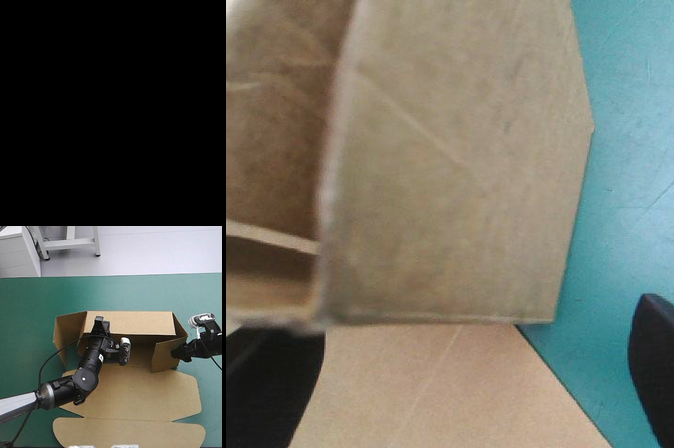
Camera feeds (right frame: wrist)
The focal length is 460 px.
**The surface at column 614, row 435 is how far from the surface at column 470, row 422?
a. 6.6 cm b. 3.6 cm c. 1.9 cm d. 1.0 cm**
a

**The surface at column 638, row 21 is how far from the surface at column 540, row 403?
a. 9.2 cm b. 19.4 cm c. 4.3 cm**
b

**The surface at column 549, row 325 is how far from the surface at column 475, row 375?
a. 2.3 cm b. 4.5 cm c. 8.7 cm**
b

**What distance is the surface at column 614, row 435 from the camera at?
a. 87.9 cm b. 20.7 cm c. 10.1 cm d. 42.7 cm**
b

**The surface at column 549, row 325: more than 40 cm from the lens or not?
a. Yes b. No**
b

